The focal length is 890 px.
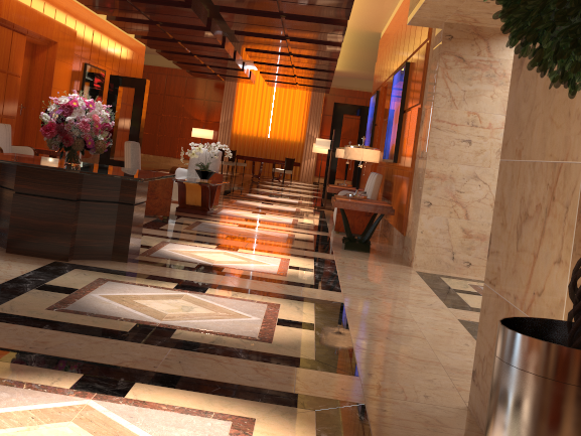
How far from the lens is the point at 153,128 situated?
34.6m

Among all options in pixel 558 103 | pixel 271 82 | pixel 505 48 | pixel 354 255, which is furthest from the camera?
pixel 271 82

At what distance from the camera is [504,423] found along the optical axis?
1.98 meters

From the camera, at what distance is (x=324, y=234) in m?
12.8

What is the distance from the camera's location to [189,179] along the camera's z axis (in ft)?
43.3

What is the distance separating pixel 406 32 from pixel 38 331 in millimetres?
10397

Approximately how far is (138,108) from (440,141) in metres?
14.4

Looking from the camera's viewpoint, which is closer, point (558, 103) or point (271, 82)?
point (558, 103)

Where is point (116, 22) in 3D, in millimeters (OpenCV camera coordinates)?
(-3591, -4026, 17990)

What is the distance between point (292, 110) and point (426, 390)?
1185 inches

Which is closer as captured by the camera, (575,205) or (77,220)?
(575,205)

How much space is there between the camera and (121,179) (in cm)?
741

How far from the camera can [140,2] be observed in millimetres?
14806

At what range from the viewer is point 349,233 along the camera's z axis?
11.1 m

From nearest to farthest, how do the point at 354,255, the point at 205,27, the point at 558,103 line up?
the point at 558,103, the point at 354,255, the point at 205,27

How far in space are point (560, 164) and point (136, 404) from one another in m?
1.91

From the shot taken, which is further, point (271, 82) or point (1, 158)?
point (271, 82)

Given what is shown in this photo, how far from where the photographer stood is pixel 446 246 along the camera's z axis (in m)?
10.0

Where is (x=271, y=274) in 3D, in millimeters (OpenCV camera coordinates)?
(-173, 496, 7983)

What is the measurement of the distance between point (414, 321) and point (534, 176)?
121 inches

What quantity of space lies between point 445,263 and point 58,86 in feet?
37.3

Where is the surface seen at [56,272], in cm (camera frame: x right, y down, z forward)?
(-172, 40, 652)

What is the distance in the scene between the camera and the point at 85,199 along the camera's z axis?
7.22m
